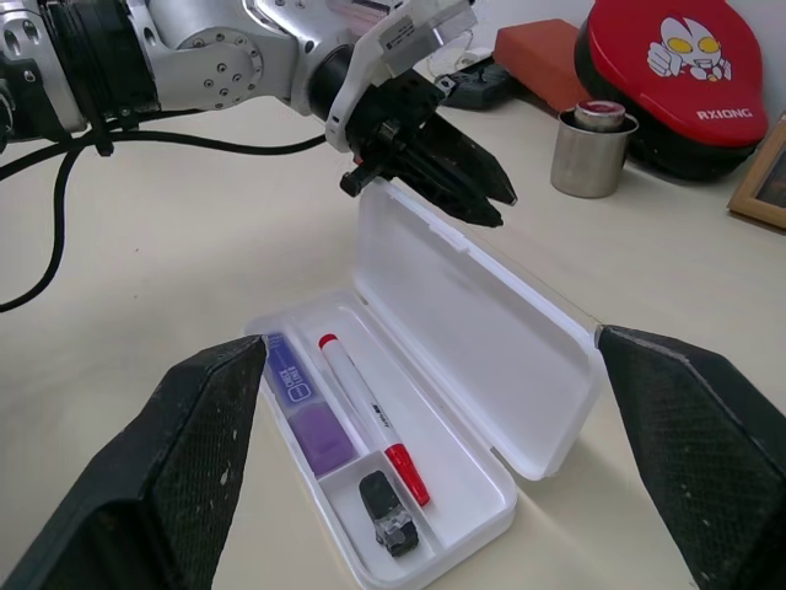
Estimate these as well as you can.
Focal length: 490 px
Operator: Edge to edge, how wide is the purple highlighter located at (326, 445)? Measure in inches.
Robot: 1 in.
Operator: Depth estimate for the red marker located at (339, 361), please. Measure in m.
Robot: 0.33 m.
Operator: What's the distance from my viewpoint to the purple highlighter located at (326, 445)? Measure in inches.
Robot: 11 in.
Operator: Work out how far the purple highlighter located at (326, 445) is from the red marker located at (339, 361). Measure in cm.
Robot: 7 cm.
